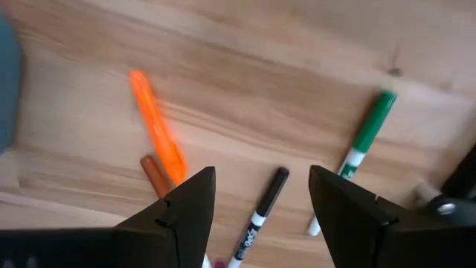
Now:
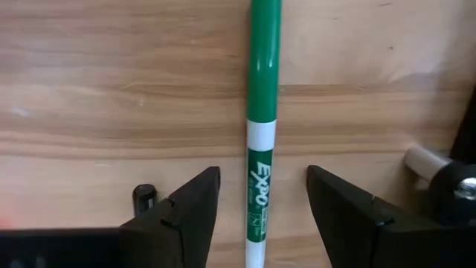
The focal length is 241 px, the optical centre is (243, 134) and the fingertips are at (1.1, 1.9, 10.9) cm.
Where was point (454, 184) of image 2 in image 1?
[439, 205]
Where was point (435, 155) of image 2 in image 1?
[433, 189]
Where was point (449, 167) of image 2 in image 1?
[439, 196]
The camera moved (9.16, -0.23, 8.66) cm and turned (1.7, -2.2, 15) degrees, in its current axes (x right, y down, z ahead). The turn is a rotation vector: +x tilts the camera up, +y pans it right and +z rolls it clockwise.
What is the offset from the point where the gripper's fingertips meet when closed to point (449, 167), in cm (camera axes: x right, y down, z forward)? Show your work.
Match in image 1: (439, 196)
Lens distortion: small, but the parallax is too slight for a reliable depth
Depth: about 9.4 cm
Right of the camera = (x - centre x) * depth / focal length = (449 - 243) * 9.4 / 241 = 8.0 cm
Down from the camera = (y - centre y) * depth / focal length = (167 - 134) * 9.4 / 241 = 1.3 cm
From the fingertips = (right, down, depth) - fingertips = (8.0, 1.3, 9.4) - (1.1, 1.9, 10.9) = (6.9, -0.6, -1.5) cm
If I closed now, would that point be between the fingertips? no
